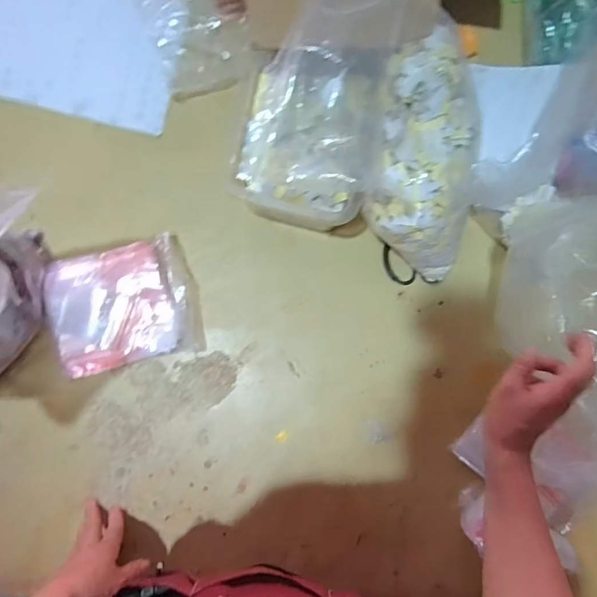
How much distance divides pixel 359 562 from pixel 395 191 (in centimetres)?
52.2

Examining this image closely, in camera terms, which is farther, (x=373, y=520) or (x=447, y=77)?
(x=373, y=520)

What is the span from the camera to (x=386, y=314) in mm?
649

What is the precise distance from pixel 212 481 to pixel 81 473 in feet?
0.58

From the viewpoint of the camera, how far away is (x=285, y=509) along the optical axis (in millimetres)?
605

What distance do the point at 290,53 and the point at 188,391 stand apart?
44.1cm

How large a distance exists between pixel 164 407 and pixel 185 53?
502 mm

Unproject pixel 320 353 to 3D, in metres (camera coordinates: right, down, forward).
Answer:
(0.034, 0.085, 0.646)

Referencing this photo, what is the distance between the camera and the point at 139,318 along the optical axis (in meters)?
0.60

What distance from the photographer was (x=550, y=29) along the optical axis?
0.63m

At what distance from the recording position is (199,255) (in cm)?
64.9

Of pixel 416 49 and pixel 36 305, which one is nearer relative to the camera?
pixel 416 49

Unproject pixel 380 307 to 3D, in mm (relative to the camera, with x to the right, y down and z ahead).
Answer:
(125, 16, 651)

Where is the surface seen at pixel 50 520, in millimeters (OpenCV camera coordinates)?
(-339, 308, 596)

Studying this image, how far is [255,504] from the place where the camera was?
0.61m

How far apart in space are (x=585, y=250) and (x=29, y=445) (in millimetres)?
841

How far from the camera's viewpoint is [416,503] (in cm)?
61.0

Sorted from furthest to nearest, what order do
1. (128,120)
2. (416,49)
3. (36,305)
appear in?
(128,120) → (36,305) → (416,49)

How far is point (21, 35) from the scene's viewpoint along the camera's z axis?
2.230ft

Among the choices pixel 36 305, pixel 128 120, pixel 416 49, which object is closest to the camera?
pixel 416 49

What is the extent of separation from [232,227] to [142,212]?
15.0 cm

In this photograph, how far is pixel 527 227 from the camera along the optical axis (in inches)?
23.21
